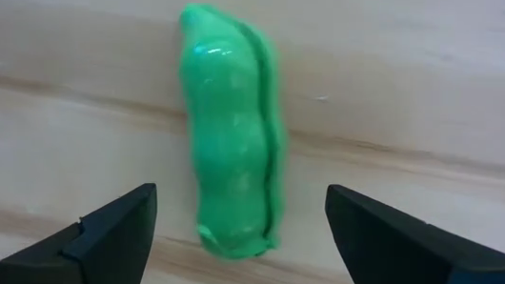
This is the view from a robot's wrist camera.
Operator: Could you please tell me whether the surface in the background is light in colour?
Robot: Yes, it is light.
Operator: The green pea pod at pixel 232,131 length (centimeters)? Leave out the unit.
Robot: 9.3
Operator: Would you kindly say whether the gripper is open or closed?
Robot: It is open.
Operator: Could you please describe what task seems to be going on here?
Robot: The gripper seems to be lining up to pick up a long, green, bumpy object.
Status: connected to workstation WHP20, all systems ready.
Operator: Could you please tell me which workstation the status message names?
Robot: WHP20
